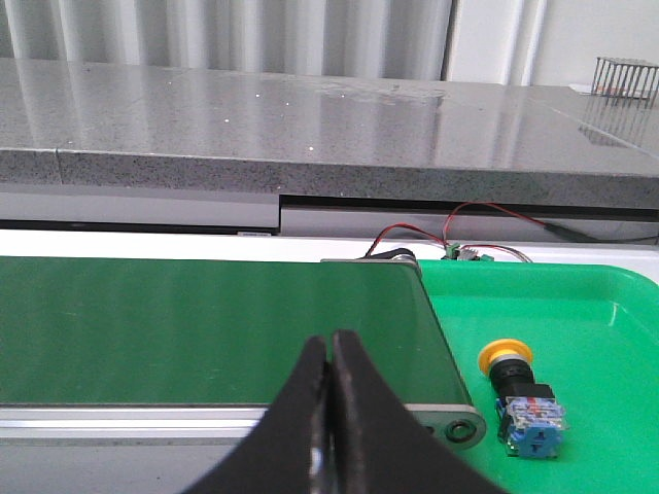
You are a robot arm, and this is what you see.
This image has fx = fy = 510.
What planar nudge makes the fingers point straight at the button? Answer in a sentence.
Centering the claw on the button means moving it 119 mm to the right and 139 mm down.
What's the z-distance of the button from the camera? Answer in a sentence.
In camera coordinates, the button has a depth of 326 mm.
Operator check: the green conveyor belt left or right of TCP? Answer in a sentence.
Aligning the TCP with the green conveyor belt requires a shift to the left.
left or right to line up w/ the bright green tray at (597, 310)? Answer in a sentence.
Measured against the claw, the bright green tray lies right.
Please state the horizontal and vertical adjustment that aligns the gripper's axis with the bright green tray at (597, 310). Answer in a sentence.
Aligning the claw with the bright green tray at (597, 310) in the gripper's own frame takes 244 mm to the right and 159 mm down.
